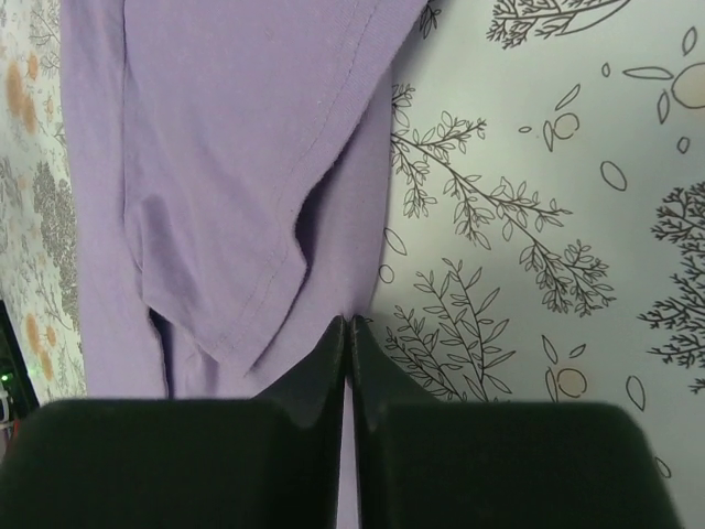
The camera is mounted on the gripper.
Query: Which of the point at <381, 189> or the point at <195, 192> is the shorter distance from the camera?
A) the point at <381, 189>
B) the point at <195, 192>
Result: A)
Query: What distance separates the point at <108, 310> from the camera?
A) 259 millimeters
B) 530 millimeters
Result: A)
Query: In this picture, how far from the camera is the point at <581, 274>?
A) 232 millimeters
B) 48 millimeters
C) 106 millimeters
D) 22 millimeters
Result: C)
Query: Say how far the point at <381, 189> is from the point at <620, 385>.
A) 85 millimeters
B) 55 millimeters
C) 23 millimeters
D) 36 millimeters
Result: A)
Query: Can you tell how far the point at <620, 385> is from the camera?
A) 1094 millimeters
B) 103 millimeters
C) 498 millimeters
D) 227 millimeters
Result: B)
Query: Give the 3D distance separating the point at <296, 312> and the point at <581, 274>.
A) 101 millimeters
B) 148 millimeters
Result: A)
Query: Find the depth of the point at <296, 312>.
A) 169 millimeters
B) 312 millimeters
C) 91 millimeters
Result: A)
